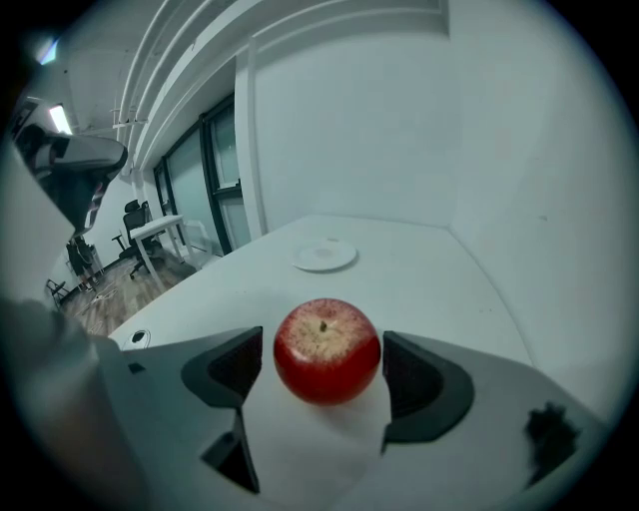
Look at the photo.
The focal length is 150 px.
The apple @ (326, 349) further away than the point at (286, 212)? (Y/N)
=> N.
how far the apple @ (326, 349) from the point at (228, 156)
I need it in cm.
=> 174.7 centimetres.
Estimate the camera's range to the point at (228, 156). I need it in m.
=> 1.166 metres.
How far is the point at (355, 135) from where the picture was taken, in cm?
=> 48.2 centimetres.
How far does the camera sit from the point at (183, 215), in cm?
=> 211.7 centimetres.
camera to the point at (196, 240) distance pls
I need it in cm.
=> 222.1 centimetres.
